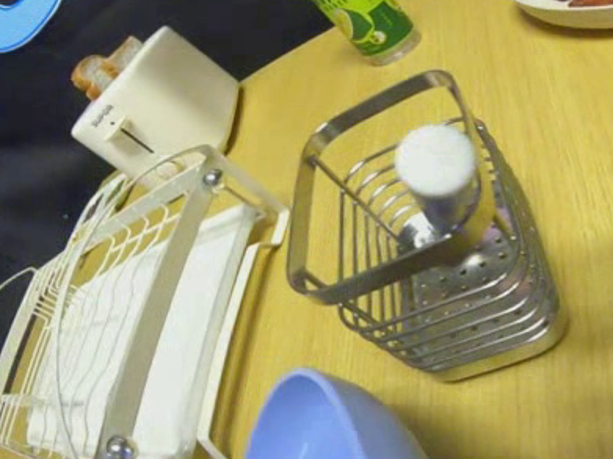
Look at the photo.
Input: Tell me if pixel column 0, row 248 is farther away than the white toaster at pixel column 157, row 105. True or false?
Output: True.
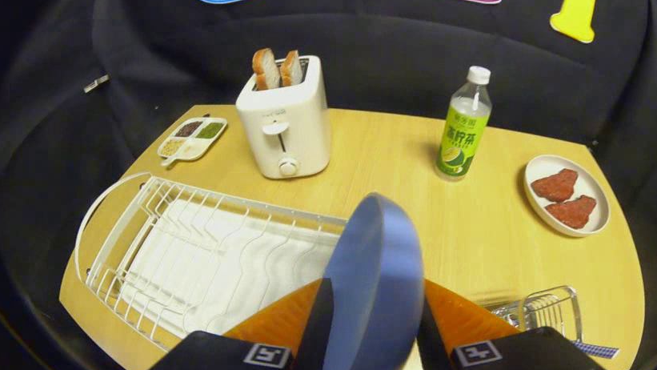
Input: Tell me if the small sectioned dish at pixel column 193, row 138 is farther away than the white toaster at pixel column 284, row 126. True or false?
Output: True.
